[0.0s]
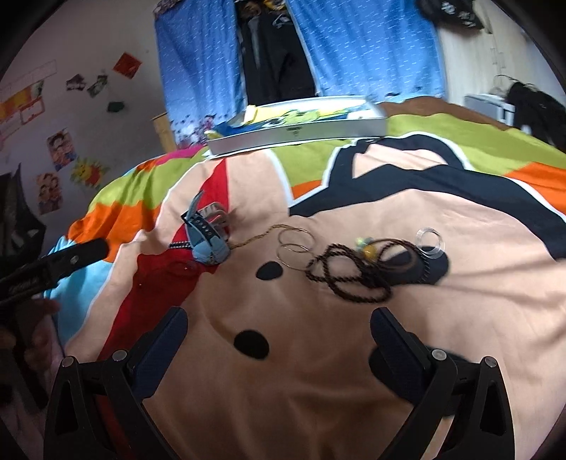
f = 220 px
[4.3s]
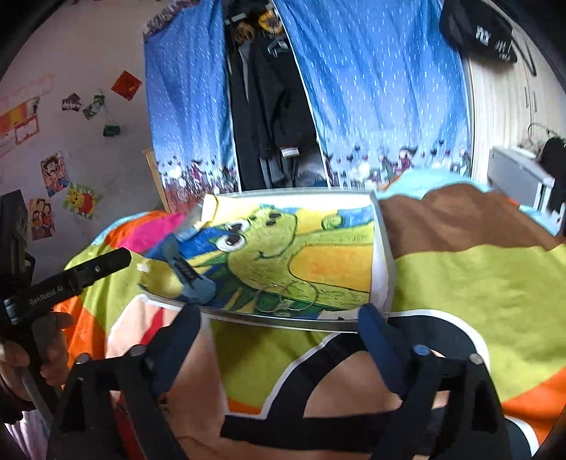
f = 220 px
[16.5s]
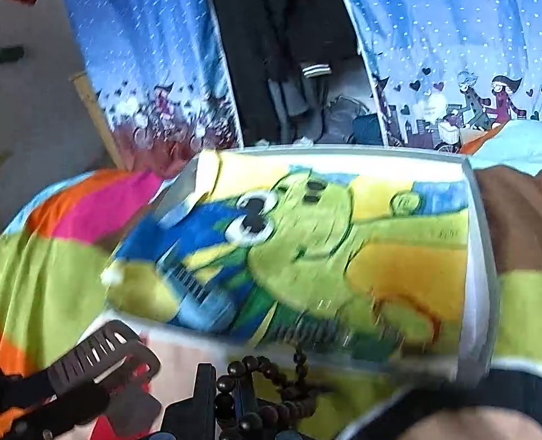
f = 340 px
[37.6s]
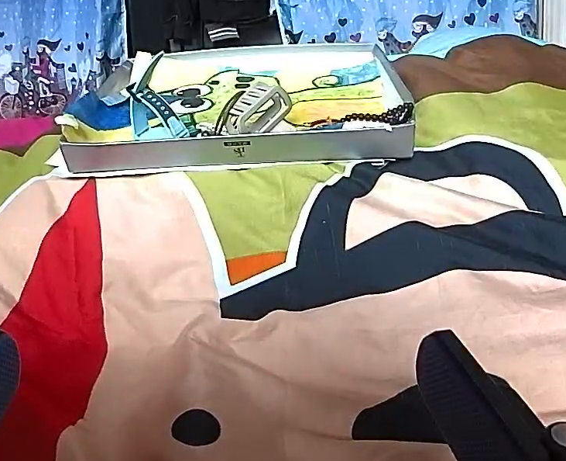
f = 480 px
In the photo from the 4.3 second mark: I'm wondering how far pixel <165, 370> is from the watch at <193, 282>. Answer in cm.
Estimated: 20.5 centimetres.
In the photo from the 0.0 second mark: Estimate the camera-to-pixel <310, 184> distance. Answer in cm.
31.3 centimetres.
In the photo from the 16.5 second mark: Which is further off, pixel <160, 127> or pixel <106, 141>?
That would be pixel <106, 141>.
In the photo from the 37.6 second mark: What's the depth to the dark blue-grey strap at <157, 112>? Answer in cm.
The dark blue-grey strap at <157, 112> sits about 43.4 centimetres away.
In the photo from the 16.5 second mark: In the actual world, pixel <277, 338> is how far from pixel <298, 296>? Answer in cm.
Estimated: 4.6 centimetres.
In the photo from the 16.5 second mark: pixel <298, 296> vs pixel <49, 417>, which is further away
Pixel <298, 296> is more distant.
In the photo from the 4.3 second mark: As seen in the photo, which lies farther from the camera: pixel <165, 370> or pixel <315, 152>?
Pixel <315, 152> is the more distant one.
